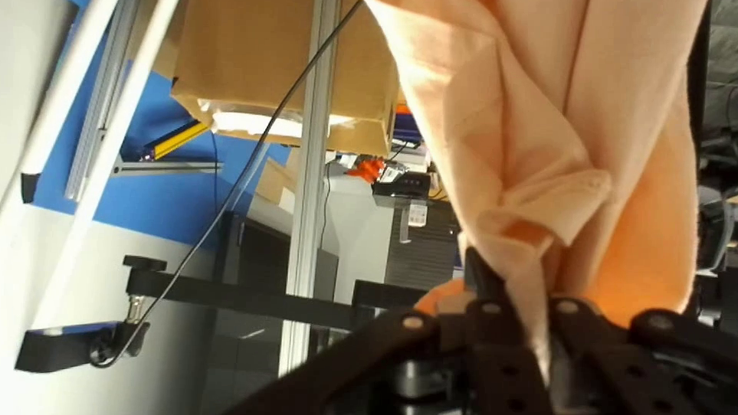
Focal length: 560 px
z offset the surface at (162, 187) from the gathered t-shirt at (554, 82) (centimeters) ... 142.1
sensor-to-surface at (611, 352) distance (centimeters) ... 10.1
greater camera distance (the surface at (355, 354), the surface at (628, 293)) ... surface at (628, 293)
distance the gathered t-shirt at (554, 82) to the surface at (165, 212) (centimeters) ... 158.3
camera-nearest of the surface at (199, 134) and the surface at (595, 402) ... surface at (595, 402)
the surface at (165, 212) camera range (centimeters) ... 160.8
the surface at (595, 402) to the surface at (628, 293) dist (centimeters) ... 6.1
